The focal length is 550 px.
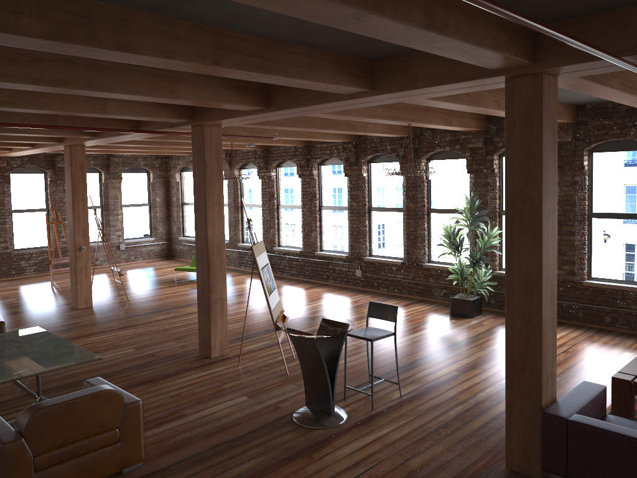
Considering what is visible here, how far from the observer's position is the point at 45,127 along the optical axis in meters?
6.53

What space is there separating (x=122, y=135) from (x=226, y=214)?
6939mm

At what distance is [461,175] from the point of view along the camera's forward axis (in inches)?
398

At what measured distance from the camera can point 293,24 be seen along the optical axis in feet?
12.3

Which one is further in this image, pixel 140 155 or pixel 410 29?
pixel 140 155

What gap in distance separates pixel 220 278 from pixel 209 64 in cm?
415

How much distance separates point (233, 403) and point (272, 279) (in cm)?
175

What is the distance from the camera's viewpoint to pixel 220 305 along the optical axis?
291 inches

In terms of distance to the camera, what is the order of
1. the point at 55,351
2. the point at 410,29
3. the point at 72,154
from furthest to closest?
1. the point at 72,154
2. the point at 55,351
3. the point at 410,29

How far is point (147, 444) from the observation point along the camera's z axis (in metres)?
4.96

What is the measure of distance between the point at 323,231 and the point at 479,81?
28.0 feet

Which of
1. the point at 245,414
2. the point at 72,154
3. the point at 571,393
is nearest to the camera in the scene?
the point at 571,393

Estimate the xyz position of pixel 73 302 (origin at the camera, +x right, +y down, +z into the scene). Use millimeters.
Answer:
(-4672, 1691, 10518)

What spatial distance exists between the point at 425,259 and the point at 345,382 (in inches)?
204

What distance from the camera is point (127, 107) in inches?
252

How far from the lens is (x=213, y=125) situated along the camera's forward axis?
23.7 feet

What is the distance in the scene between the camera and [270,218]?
13.7m

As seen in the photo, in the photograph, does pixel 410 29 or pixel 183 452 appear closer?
pixel 410 29

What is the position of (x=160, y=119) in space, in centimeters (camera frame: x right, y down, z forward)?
(-194, -116, 676)

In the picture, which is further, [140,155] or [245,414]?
[140,155]

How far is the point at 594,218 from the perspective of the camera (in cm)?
851

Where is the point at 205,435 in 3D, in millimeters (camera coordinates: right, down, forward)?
(-1045, 2053, 5102)

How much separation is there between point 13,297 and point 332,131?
311 inches
